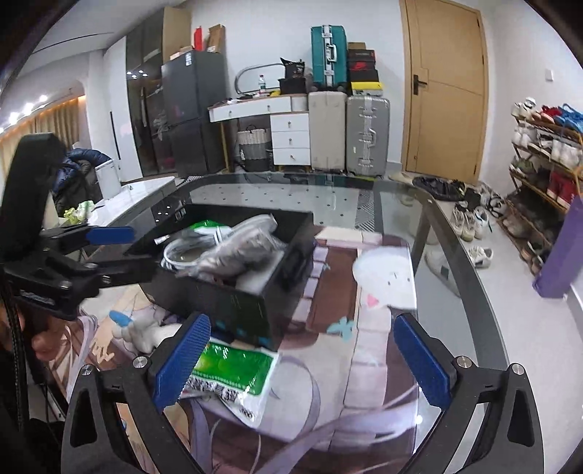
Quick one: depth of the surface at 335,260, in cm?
28.4 cm.

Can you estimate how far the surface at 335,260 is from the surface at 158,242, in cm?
22.2 cm.

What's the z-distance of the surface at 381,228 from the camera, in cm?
37.4 cm.

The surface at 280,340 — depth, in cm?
18.8 cm.

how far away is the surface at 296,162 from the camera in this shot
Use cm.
190.4 cm.

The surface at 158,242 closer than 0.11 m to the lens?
Nope.

